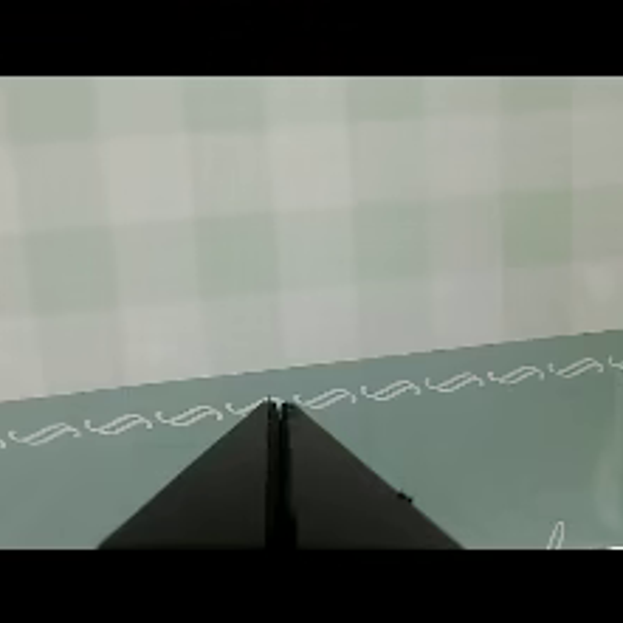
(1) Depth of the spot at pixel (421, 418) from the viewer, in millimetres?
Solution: Depth: 359 millimetres.
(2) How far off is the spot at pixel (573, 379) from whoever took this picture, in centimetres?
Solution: The depth is 37.4 centimetres.
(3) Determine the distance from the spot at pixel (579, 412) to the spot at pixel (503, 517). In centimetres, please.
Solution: Approximately 7.1 centimetres.
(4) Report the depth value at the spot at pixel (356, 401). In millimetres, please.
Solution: It's 351 millimetres away.
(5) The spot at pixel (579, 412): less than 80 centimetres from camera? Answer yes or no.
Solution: yes
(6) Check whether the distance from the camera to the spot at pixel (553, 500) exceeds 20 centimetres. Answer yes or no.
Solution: yes
